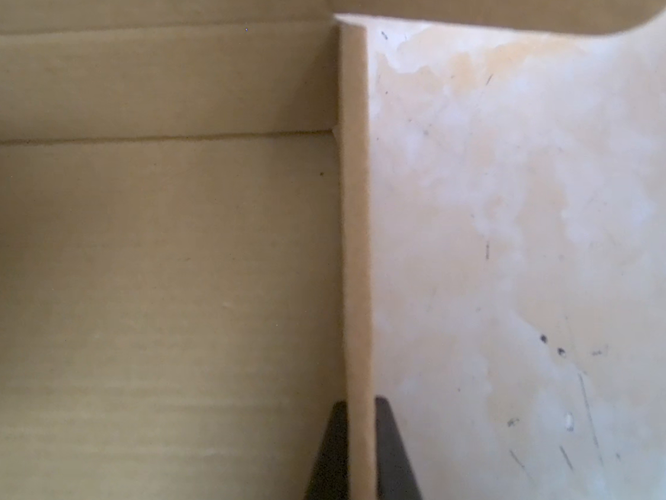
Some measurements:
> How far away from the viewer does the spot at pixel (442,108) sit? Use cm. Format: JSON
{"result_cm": 12.3}
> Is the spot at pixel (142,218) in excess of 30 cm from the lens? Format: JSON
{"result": false}
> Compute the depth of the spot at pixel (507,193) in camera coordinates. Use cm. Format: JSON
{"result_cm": 11.8}
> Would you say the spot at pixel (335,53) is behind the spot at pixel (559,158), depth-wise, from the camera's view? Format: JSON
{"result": false}
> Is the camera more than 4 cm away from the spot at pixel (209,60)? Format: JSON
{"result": true}
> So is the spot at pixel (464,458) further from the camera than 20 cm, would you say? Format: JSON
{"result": false}
